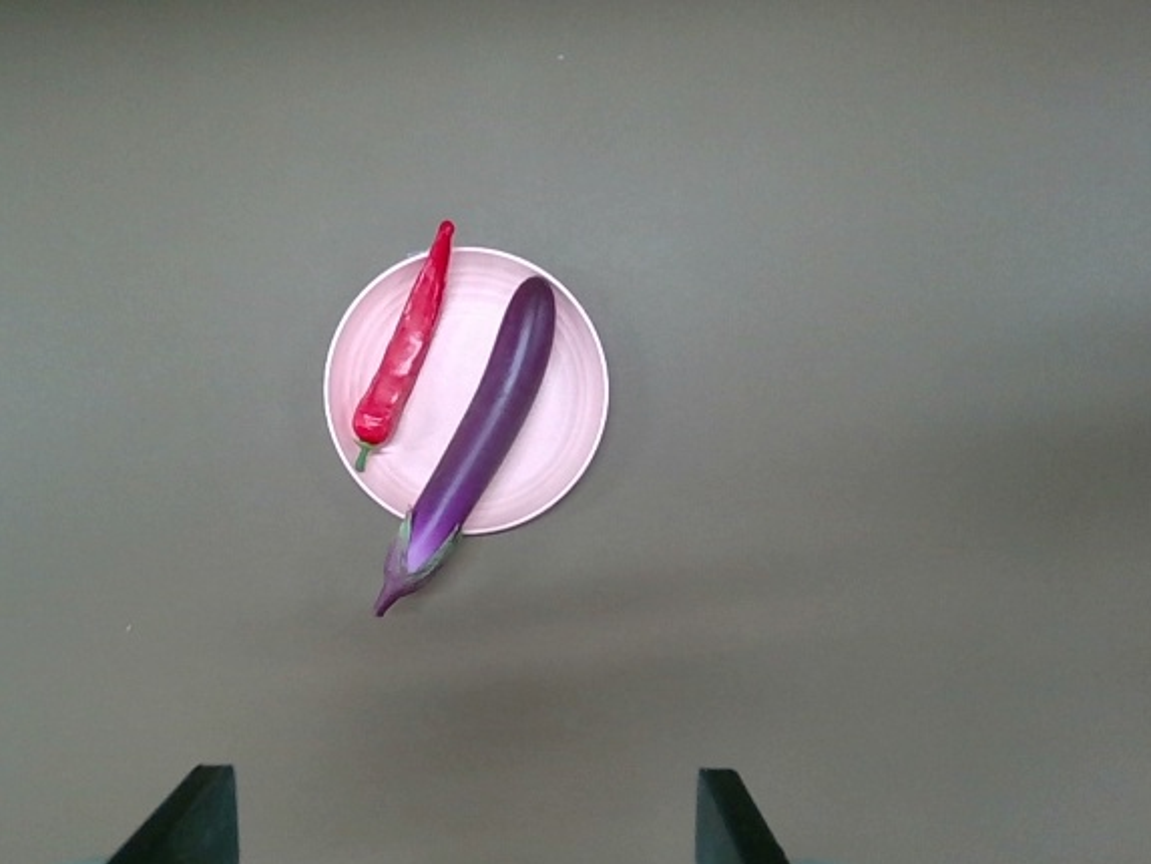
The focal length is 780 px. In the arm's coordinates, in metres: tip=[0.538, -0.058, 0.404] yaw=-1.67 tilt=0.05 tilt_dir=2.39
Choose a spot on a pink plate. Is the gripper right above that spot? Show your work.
Pink plate: pixel (559, 441)
Where the gripper would land: (520, 509)
Gap right in the image ≈ 0.029 m
Gap up in the image ≈ 0.047 m
Image right, in the arm's axes = (cos(yaw), sin(yaw)) = (cos(-1.67), sin(-1.67)) = (-0.099, -0.995)
Image up, in the arm's axes = (-sin(yaw), cos(yaw)) = (0.995, -0.099)
Move = gap right × image right + gap up × image up = 0.029 × (-0.099, -0.995) + 0.047 × (0.995, -0.099) = (0.044, -0.034) m
Goal = tip + move = (0.538, -0.058) + (0.044, -0.034) = (0.582, -0.092) m
Length of the move = √(0.044² + (-0.034)²) = 0.056 m
Lined up (within 0.02 m)? 0.056 ≥ 0.02, so no
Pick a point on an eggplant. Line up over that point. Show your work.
Eggplant: pixel (428, 533)
Where the gripper would land: (520, 509)
Gap right in the image ≈ -0.060 m
Gap up in the image ≈ -0.010 m
Image right, in the arm's axes = (cos(yaw), sin(yaw)) = (cos(-1.67), sin(-1.67)) = (-0.099, -0.995)
Image up, in the arm's axes = (-sin(yaw), cos(yaw)) = (0.995, -0.099)
Move = gap right × image right + gap up × image up = -0.060 × (-0.099, -0.995) + (-0.010) × (0.995, -0.099) = (-0.004, 0.061) m
Goal = tip + move = (0.538, -0.058) + (-0.004, 0.061) = (0.534, 0.003) m
Length of the move = √((-0.004)² + 0.061²) = 0.061 m
Lined up to begin with (within 0.02 m)? 0.061 ≥ 0.02, so no
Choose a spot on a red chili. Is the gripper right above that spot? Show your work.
Red chili: pixel (376, 416)
Where the gripper would land: (520, 509)
Gap right in the image ≈ -0.097 m
Gap up in the image ≈ 0.068 m
Image right, in the arm's axes = (cos(yaw), sin(yaw)) = (cos(-1.67), sin(-1.67)) = (-0.099, -0.995)
Image up, in the arm's axes = (-sin(yaw), cos(yaw)) = (0.995, -0.099)
Move = gap right × image right + gap up × image up = -0.097 × (-0.099, -0.995) + 0.068 × (0.995, -0.099) = (0.077, 0.090) m
Goal = tip + move = (0.538, -0.058) + (0.077, 0.090) = (0.615, 0.032) m
Length of the move = √(0.077² + 0.090²) = 0.118 m
Lined up (within 0.02 m)? 0.118 ≥ 0.02, so no
